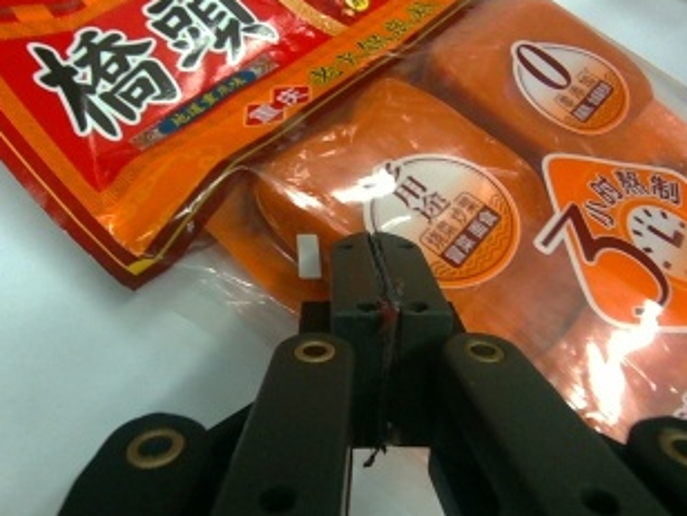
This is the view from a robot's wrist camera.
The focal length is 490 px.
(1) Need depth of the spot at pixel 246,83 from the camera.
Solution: approx. 13.6 centimetres
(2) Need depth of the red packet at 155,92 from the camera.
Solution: approx. 12.9 centimetres
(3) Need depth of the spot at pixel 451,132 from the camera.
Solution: approx. 11.1 centimetres
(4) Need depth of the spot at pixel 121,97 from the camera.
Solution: approx. 12.5 centimetres
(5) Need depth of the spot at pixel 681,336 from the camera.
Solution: approx. 9.1 centimetres
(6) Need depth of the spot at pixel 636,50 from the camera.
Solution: approx. 19.1 centimetres
